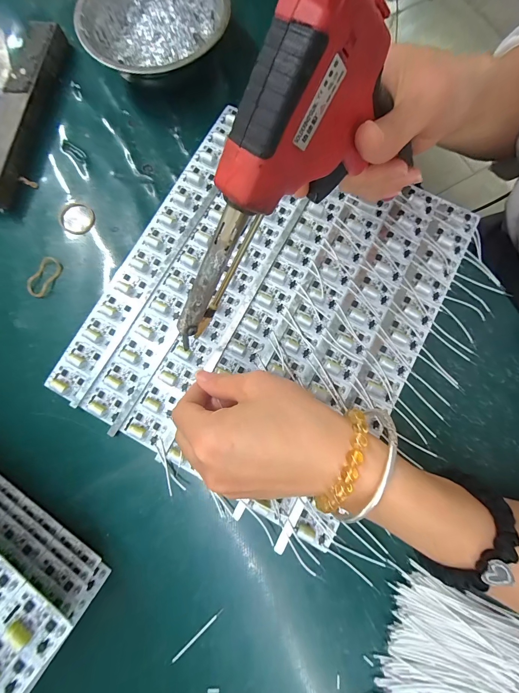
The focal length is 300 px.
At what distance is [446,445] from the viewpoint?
220 mm

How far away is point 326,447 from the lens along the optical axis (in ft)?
0.49

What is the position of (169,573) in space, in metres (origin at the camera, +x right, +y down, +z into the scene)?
(-0.064, 0.162, 0.212)

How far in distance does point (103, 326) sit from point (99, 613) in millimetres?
208

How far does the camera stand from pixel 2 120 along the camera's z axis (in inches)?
10.47

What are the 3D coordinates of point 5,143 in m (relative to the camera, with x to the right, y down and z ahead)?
(-0.221, -0.177, 0.259)

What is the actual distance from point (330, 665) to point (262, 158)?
0.31 metres

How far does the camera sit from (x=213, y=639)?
203mm

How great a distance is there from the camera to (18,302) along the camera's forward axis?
25.0 centimetres

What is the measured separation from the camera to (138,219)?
0.853 ft

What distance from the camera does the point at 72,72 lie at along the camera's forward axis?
297 mm

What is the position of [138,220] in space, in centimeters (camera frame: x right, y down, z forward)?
(-10.6, -11.0, 26.0)

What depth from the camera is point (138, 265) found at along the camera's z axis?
0.24 m

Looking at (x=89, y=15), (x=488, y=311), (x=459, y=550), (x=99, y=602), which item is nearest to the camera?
(x=459, y=550)

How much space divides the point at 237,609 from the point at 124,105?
0.43m

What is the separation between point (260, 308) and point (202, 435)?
12.1cm

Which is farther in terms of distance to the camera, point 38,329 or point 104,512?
point 38,329

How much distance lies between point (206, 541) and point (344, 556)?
98mm

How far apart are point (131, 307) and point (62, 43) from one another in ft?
0.93

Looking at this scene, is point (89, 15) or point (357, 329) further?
point (89, 15)

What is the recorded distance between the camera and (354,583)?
208 mm

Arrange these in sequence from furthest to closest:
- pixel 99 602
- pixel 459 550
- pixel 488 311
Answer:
pixel 488 311
pixel 99 602
pixel 459 550

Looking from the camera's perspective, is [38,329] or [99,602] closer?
[99,602]
